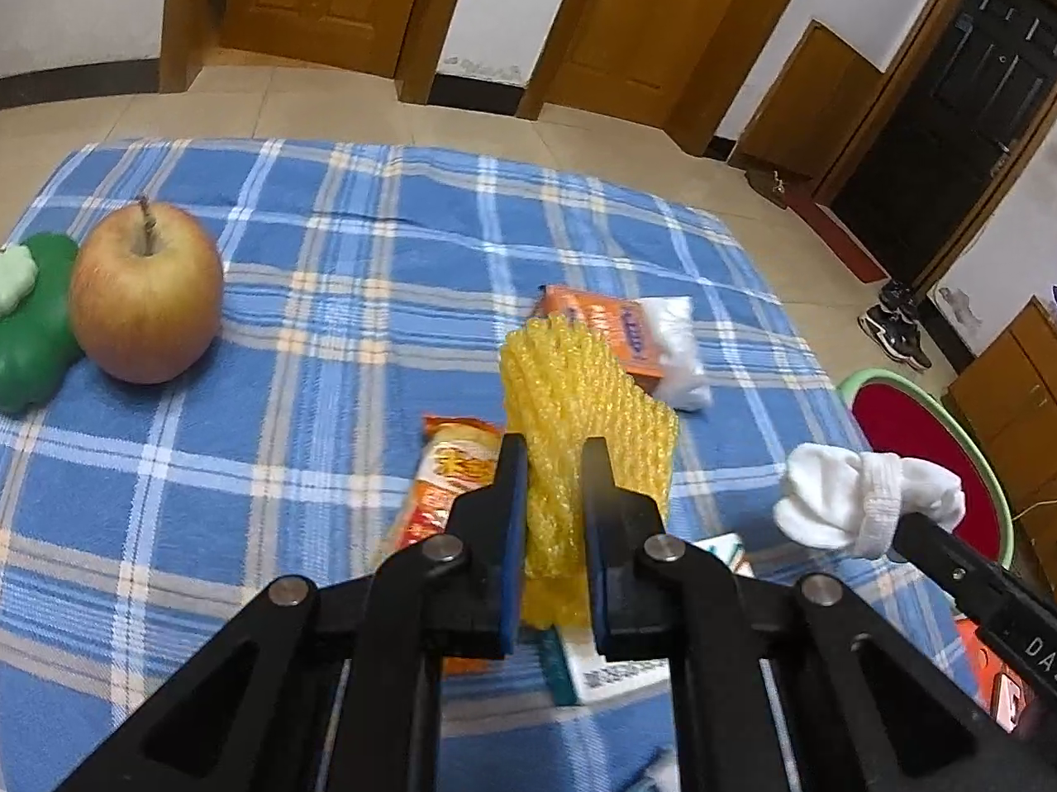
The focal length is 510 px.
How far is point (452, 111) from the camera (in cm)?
167.8
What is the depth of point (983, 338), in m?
1.80
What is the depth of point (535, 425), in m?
0.12
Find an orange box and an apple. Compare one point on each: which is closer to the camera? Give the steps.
Orange box: pixel (619, 320), depth ≈ 22.2 cm
Apple: pixel (146, 278), depth ≈ 13.1 cm
Comparison: 13.1 < 22.2
Closer: apple
